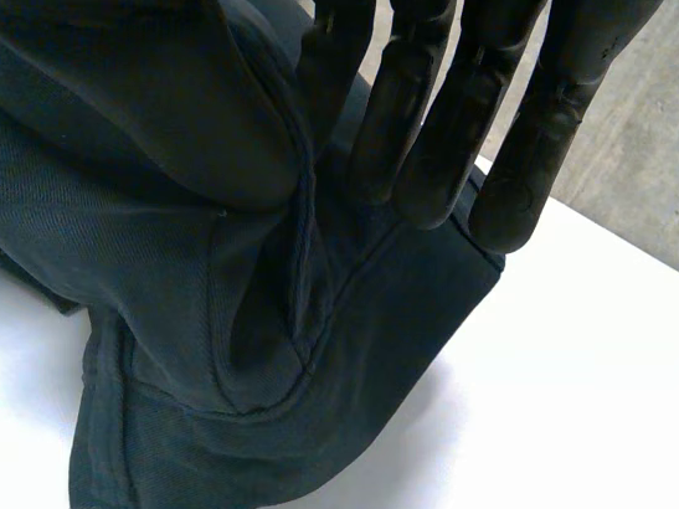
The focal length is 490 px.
I'd like the distance from the camera to the surface at (648, 215). Reply in plain English.

The photo places the surface at (648, 215) at a depth of 553 millimeters.

I'd like the distance from the camera to the surface at (580, 251). Reply in plain English.

The photo places the surface at (580, 251) at a depth of 468 millimeters.

I'd like the distance from the camera to the surface at (466, 386). Reply in plain English.

The photo places the surface at (466, 386) at a depth of 250 millimeters.

I'd like the distance from the camera to the surface at (633, 414). Reply in plain English.

The photo places the surface at (633, 414) at a depth of 273 millimeters.

I'd like the distance from the camera to the surface at (477, 387). Reply in plain English.

The photo places the surface at (477, 387) at a depth of 252 millimeters.

I'd like the distance from the camera to the surface at (567, 185). Reply in plain English.

The photo places the surface at (567, 185) at a depth of 606 millimeters.

Depth to the surface at (664, 4), please. Reply in plain English.

In camera coordinates, the surface at (664, 4) has a depth of 505 millimeters.

